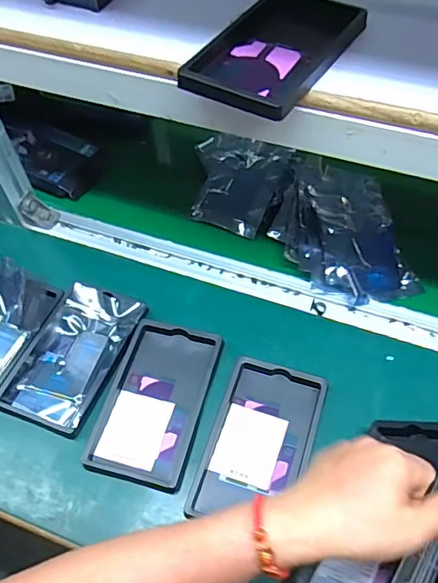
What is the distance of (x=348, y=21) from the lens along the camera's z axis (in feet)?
1.45

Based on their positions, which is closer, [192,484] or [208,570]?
[208,570]

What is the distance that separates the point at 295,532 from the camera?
0.30 metres

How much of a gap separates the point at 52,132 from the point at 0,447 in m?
0.44

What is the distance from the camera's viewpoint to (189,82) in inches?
15.80

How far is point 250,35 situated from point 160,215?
0.26 metres

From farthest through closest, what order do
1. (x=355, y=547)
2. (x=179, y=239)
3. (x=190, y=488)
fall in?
(x=179, y=239)
(x=190, y=488)
(x=355, y=547)

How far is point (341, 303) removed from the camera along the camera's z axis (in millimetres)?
555

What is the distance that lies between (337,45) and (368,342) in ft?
0.93

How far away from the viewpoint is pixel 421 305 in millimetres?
557

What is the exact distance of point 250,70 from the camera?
1.372ft

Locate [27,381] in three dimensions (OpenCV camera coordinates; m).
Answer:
(-0.194, 0.092, 0.509)

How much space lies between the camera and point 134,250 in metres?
0.62

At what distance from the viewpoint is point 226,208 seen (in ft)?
2.09

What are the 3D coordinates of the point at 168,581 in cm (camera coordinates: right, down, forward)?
(-3.2, 18.1, 30.6)

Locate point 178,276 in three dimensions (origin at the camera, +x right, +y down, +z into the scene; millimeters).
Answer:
(-49, -18, 609)

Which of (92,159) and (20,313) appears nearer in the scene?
(20,313)

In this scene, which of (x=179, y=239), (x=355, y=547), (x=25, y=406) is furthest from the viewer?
(x=179, y=239)

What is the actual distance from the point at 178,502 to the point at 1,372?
0.23 m

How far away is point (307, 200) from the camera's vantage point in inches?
24.28

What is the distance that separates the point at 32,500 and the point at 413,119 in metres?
0.45

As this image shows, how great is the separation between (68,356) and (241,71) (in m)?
0.32

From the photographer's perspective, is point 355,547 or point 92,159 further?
point 92,159
